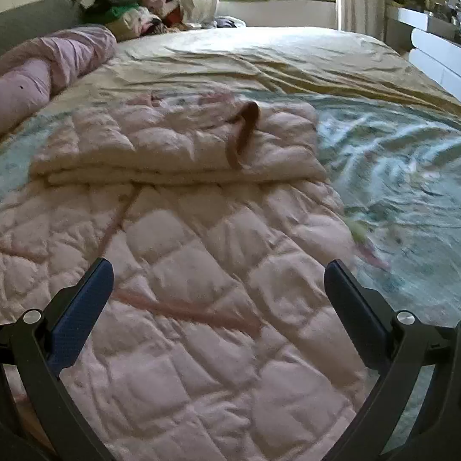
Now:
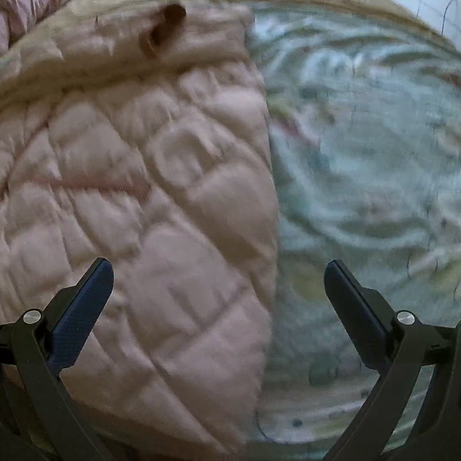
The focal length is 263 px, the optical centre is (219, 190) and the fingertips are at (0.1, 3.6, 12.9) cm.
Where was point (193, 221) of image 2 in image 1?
[305, 356]
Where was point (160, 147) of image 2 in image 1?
[266, 282]
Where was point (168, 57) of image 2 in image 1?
[253, 172]
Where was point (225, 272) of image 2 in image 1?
[333, 395]
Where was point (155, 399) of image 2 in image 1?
out of view
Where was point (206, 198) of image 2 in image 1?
[316, 336]
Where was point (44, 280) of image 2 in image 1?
[159, 408]
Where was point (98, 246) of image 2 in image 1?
[217, 379]
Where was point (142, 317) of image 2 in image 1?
[268, 436]
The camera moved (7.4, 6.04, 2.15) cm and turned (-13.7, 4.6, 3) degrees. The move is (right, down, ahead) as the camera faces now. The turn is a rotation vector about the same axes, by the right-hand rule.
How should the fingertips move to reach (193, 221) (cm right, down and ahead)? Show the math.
Same point in image 1: (305, 356)
Lens distortion: too large to triangulate
Depth: about 16.7 cm
Right of the camera = (x - centre x) * depth / focal length = (193 - 219) * 16.7 / 263 = -1.7 cm
Down from the camera = (y - centre y) * depth / focal length = (221 - 190) * 16.7 / 263 = 2.0 cm
From the fingertips = (right, down, depth) - fingertips = (-1.7, 2.0, 16.7) - (0.1, 3.6, 12.9) = (-1.8, -1.6, 3.8) cm
Between the fingers? no
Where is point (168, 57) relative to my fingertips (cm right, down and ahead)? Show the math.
Same point in image 1: (253, 172)
Lens distortion: too large to triangulate
Depth: about 29.0 cm
Right of the camera: about -6.2 cm
Down from the camera: about -16.3 cm
From the fingertips = (right, down, depth) - fingertips = (-6.2, -16.3, 29.0) - (0.1, 3.6, 12.9) = (-6.3, -19.9, 16.1) cm
Between the fingers? no
